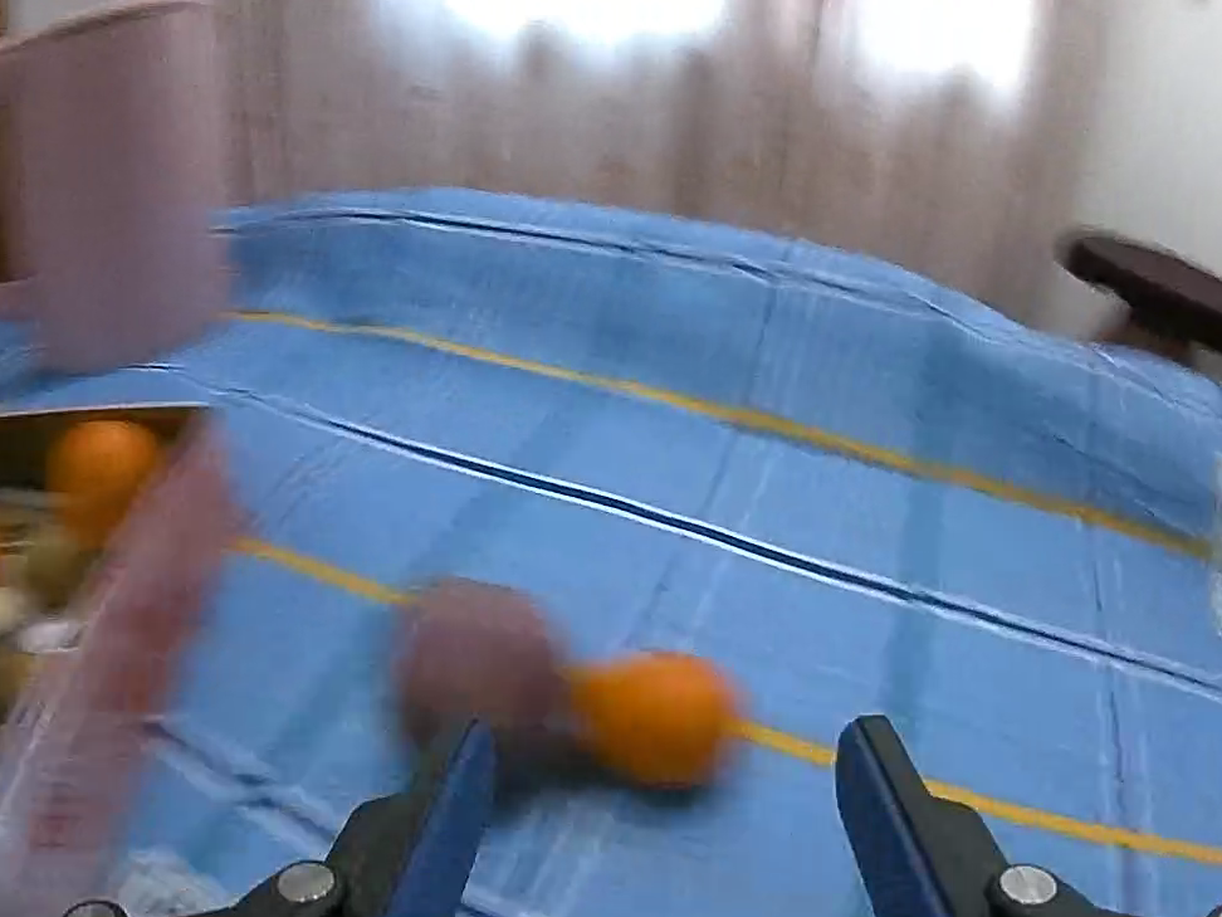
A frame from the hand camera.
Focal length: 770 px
teleop here, will the small orange at (659, 717) fit between the pads at 2.8 centimetres open? Answer: No.
distance camera the small orange at (659, 717)
Use a full sentence. Answer: The picture puts the small orange at (659, 717) at a depth of 18.5 centimetres.
The blue checked tablecloth at (904, 472) or the purple fruit at (483, 667): which one is nearer the camera? Use a full sentence. Answer: Weighing the blue checked tablecloth at (904, 472) against the purple fruit at (483, 667) for camera distance, the nearer is the purple fruit.
